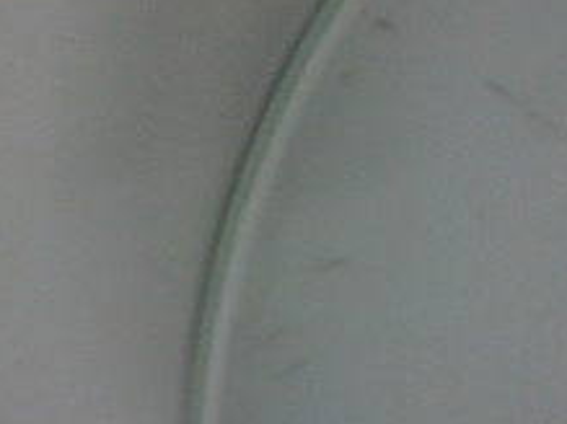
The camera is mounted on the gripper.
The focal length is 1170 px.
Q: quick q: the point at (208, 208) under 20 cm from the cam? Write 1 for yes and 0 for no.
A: 1
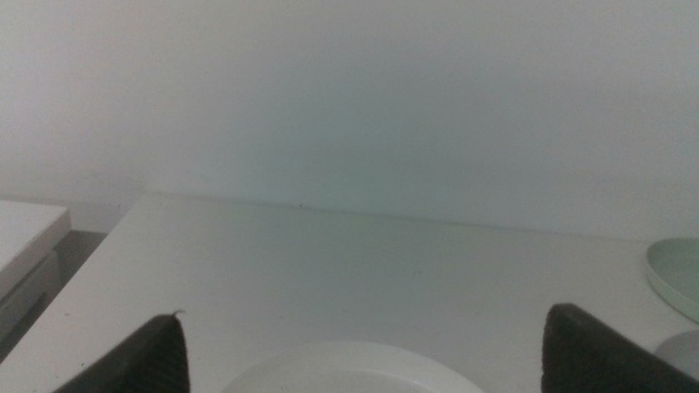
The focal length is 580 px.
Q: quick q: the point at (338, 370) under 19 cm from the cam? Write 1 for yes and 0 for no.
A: 0
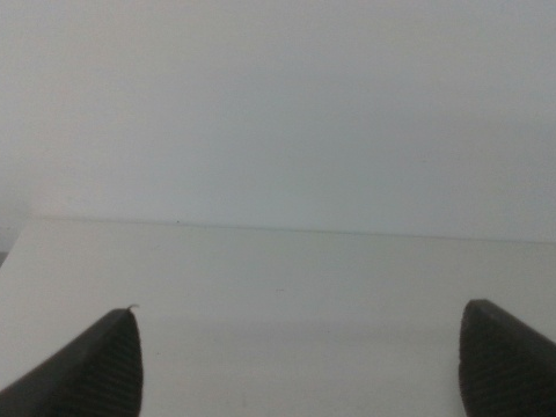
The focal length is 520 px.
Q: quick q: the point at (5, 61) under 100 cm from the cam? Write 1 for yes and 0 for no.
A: 1
